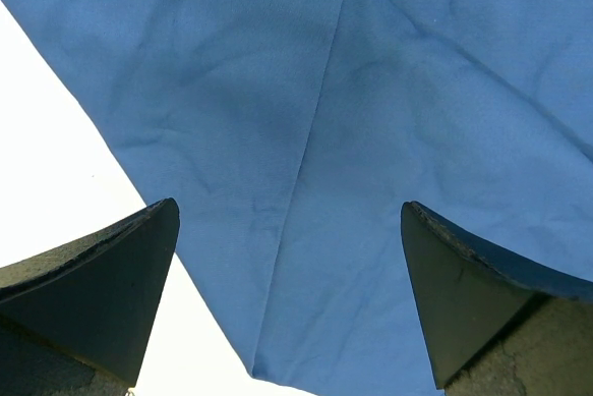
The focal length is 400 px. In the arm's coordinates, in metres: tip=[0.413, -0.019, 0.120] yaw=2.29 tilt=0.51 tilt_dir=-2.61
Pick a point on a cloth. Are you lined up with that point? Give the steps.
Cloth: at (296, 75)
Where the gripper would land: (280, 128)
Gap right in the image ≈ 0.009 m
Gap up in the image ≈ 0.032 m
Image right, in the arm's axes = (cos(yaw), sin(yaw)) = (cos(2.29), sin(2.29)) = (-0.659, 0.752)
Image up, in the arm's axes = (-sin(yaw), cos(yaw)) = (-0.752, -0.659)
Move = gap right × image right + gap up × image up = 0.009 × (-0.659, 0.752) + 0.032 × (-0.752, -0.659) = (-0.030, -0.014) m
Goal = tip + move = (0.413, -0.019) + (-0.030, -0.014) = (0.383, -0.033) m
Length of the move = √((-0.030)² + (-0.014)²) = 0.033 m
Lined up (within 0.02 m)? 0.033 ≥ 0.02, so no
